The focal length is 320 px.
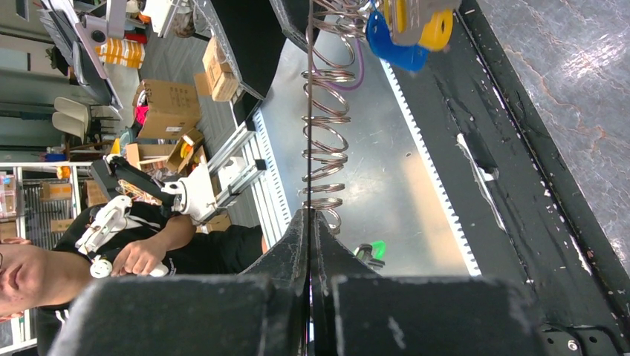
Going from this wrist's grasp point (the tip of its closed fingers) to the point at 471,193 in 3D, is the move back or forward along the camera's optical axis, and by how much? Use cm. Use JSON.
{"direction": "forward", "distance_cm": 27.8}

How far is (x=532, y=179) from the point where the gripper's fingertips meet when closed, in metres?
0.348

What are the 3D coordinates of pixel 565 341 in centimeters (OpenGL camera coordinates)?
(28.2, -18.3, -35.5)

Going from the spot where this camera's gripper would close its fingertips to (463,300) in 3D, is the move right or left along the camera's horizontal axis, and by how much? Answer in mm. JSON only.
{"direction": "right", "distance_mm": 17}

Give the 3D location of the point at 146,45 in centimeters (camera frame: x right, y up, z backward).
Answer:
(-214.8, 171.6, -408.6)

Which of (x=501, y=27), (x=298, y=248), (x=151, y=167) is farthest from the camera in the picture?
(x=151, y=167)

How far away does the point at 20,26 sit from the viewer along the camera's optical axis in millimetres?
4444

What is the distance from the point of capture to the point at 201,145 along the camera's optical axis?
2866mm

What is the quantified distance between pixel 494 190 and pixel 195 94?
9.983ft

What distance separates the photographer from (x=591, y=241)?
349mm

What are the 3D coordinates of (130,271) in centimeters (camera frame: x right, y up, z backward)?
(-45.0, -22.7, -78.0)

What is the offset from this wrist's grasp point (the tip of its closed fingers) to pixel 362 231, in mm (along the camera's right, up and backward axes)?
(89, -75, -418)

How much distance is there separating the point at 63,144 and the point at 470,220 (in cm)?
595.1

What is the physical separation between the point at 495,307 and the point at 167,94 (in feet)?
10.542

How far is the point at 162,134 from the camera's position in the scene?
299.9 centimetres

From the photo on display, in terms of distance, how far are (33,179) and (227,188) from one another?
10.196 ft

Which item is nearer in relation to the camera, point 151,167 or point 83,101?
point 151,167

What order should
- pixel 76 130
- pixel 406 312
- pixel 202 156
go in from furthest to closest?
pixel 76 130
pixel 202 156
pixel 406 312

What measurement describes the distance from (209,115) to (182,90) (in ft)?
1.464

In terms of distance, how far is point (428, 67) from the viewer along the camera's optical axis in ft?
1.527

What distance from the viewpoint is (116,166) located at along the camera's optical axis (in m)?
0.845

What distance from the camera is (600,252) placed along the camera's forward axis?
1.127ft

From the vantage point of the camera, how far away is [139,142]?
307.3 centimetres

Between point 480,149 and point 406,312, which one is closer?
point 406,312

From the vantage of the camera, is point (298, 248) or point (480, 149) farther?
point (480, 149)

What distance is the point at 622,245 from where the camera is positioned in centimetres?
32.4

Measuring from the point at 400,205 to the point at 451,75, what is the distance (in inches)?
8.09
